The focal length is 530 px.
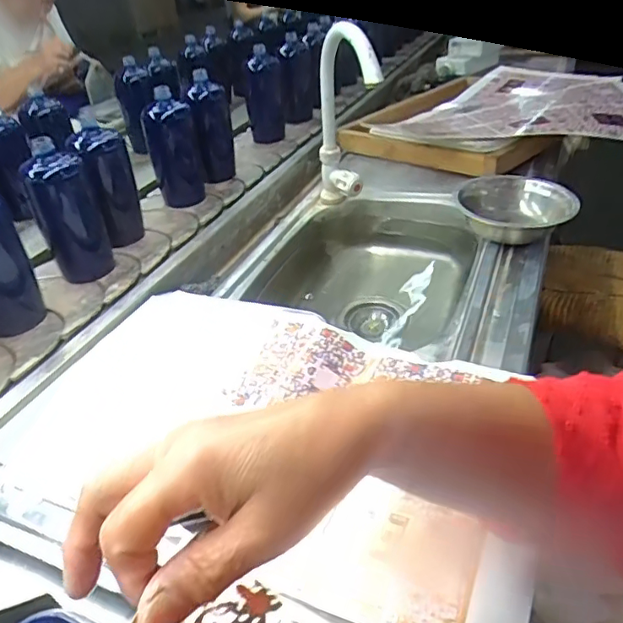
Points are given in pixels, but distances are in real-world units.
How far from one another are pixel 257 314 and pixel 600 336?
70.9cm

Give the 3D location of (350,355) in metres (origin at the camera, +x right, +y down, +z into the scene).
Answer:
(0.043, 0.048, 0.577)

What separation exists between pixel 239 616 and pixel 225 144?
0.928 metres

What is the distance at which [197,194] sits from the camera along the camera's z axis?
0.983 m

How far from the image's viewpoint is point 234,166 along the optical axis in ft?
3.478

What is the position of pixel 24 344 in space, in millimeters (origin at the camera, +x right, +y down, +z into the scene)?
(-350, 40, 647)

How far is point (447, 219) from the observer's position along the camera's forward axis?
903mm

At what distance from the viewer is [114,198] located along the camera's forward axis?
2.674ft

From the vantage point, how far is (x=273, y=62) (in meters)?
1.129

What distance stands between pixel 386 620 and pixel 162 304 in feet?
1.524

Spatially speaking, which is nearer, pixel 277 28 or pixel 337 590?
pixel 337 590

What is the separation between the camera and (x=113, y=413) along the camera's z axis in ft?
1.794

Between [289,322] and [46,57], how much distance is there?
1415 mm

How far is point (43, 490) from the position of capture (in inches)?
18.89

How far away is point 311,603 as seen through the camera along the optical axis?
0.369 metres

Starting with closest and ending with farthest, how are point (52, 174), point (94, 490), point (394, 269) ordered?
point (94, 490)
point (52, 174)
point (394, 269)

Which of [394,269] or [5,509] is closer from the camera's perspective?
[5,509]

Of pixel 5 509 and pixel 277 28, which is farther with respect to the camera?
pixel 277 28

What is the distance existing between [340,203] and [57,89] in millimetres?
1150

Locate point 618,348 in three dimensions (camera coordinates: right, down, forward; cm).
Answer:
(58.1, 7.0, 100.9)

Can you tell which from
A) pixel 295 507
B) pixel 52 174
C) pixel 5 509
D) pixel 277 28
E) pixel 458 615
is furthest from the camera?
pixel 277 28

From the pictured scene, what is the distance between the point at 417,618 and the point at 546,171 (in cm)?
90.4

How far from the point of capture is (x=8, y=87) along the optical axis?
1611mm
